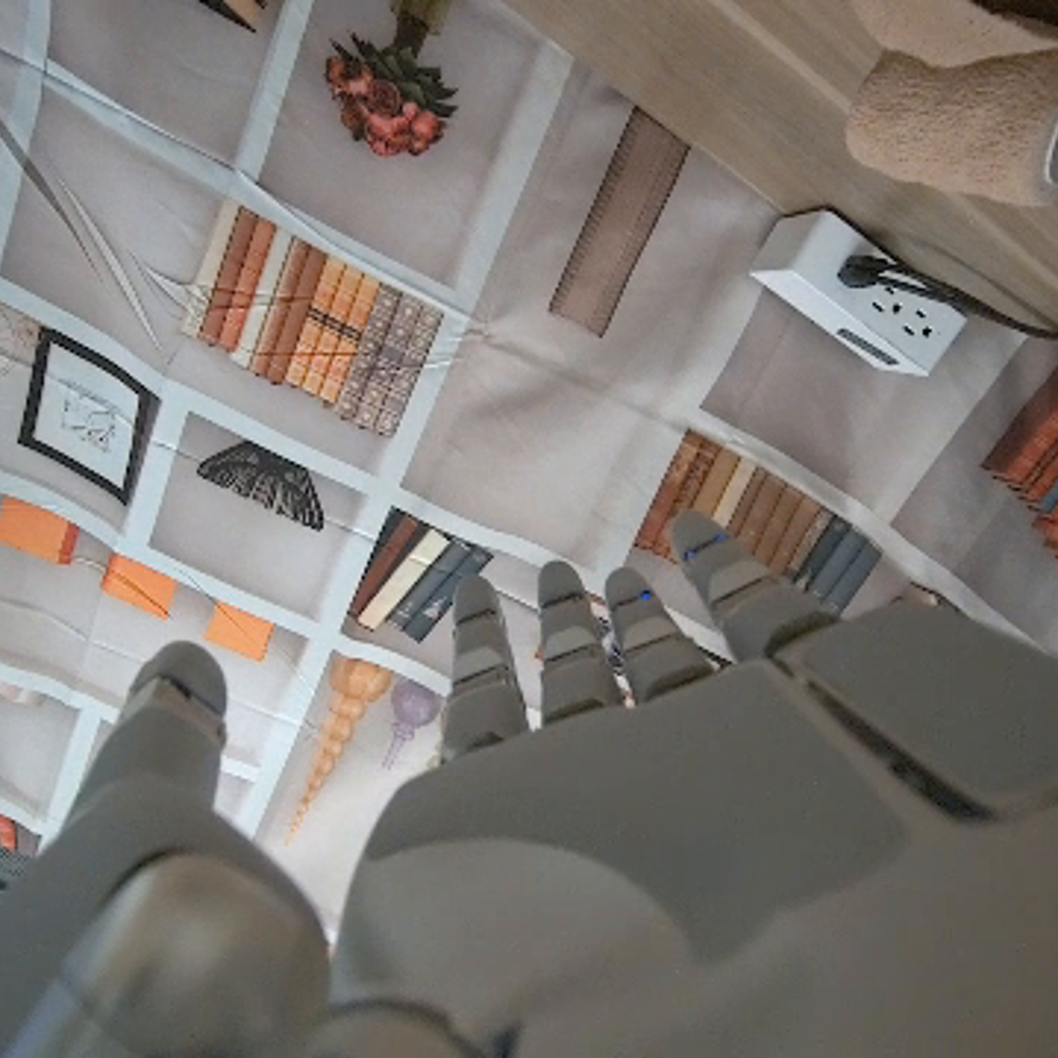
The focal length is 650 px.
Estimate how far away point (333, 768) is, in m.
0.654
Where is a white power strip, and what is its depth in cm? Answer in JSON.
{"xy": [900, 327], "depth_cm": 48.7}
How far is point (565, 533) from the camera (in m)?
0.589
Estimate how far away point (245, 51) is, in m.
0.485
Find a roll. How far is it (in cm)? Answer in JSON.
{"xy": [991, 127], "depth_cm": 23.8}
